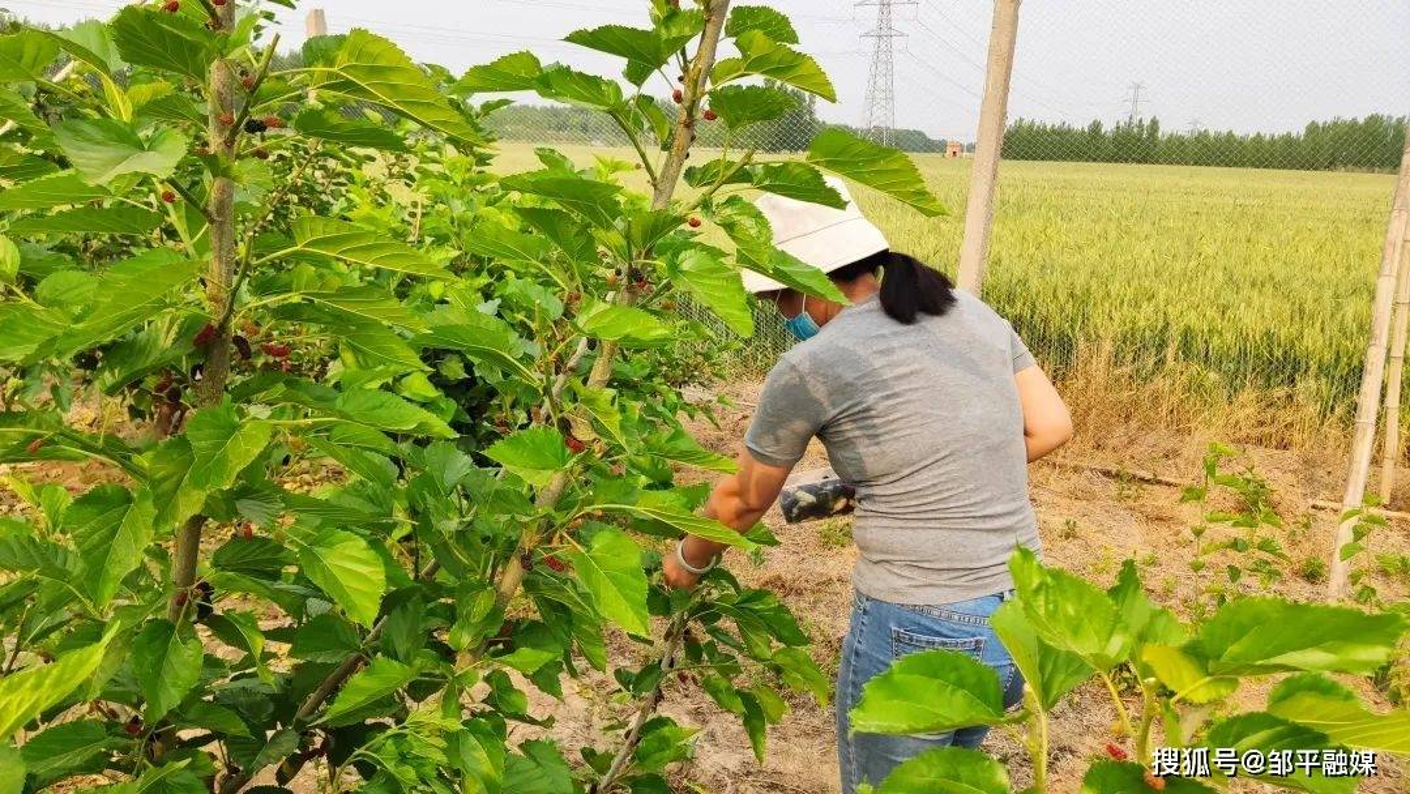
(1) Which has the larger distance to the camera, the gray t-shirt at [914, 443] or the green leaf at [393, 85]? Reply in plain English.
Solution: That would be the gray t-shirt.
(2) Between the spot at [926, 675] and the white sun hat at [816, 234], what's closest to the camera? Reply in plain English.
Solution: Should be the spot at [926, 675].
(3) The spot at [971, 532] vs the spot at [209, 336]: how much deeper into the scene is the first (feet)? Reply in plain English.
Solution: It's 2.7 ft farther away.
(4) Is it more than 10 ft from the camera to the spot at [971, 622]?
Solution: No
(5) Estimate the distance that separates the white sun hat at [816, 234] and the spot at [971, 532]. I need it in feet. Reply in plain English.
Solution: Roughly 1.9 ft.
